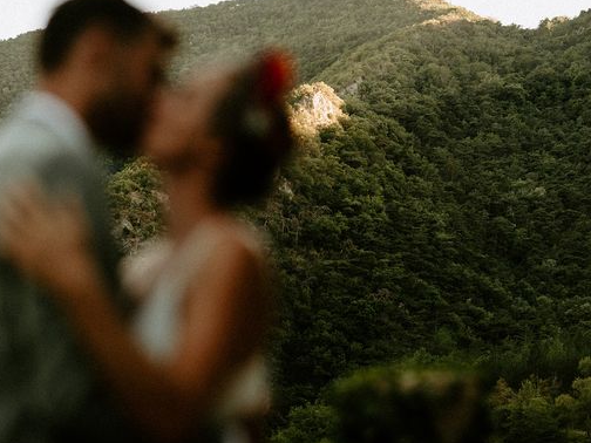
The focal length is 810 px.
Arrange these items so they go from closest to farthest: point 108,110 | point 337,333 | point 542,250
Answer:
point 108,110 → point 337,333 → point 542,250

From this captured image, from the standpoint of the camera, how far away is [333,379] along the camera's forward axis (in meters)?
51.3

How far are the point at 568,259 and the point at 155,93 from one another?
7058 cm

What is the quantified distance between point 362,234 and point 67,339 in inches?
2516

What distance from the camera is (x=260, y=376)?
1.97m

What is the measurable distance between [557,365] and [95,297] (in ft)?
180

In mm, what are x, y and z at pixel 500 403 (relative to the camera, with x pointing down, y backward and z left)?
(10910, -48777, -12245)

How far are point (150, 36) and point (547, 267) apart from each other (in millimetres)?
69352

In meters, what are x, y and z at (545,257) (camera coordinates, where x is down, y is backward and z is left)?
(3.06, -69.70, -21.45)

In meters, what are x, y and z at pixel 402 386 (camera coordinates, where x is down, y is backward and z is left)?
(0.48, -2.39, -0.32)

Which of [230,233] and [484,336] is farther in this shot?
[484,336]

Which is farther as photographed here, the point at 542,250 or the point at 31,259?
the point at 542,250

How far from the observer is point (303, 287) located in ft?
189

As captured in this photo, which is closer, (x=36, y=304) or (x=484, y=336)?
(x=36, y=304)

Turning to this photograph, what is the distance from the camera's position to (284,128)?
201 centimetres

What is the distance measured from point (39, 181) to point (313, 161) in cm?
6470

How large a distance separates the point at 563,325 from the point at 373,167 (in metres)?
21.0

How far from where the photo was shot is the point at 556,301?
64355 mm

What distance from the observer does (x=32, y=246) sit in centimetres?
164

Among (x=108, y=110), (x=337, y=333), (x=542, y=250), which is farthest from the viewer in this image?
(x=542, y=250)

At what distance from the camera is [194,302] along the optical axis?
168cm

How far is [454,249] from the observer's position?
67964 millimetres

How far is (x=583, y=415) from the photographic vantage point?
4862 cm
